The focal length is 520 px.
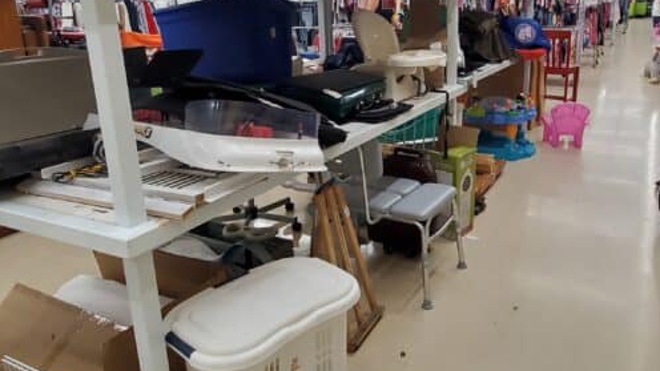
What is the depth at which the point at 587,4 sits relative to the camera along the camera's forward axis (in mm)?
9882

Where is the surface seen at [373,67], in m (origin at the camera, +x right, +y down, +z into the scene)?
(0.20, -0.51, 2.15)

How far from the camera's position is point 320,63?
2909mm

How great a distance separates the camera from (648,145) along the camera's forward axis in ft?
14.4

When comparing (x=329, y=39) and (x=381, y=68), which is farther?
(x=329, y=39)

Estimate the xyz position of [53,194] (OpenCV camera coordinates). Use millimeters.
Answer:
(-623, 9, 1326)

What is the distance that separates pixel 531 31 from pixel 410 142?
2000 mm

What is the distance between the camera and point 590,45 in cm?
1017

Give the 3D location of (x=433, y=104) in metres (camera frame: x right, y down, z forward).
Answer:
(0.45, -0.35, 2.14)

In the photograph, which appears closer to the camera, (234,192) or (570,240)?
(234,192)

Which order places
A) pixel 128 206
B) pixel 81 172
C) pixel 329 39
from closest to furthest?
pixel 128 206 → pixel 81 172 → pixel 329 39

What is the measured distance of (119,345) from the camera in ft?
5.19

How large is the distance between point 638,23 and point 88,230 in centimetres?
2330

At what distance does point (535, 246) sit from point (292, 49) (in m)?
1.68

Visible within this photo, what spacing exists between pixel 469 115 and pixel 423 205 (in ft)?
7.07

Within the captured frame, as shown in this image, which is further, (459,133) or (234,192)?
(459,133)

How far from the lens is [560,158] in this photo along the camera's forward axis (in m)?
4.14

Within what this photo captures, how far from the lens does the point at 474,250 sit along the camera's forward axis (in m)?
2.77

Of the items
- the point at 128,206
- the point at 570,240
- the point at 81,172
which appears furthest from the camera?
the point at 570,240

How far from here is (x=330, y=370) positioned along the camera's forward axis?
1555 mm

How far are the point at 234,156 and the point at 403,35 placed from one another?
216 centimetres

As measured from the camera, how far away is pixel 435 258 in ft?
8.86

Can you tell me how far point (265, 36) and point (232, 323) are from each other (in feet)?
3.74
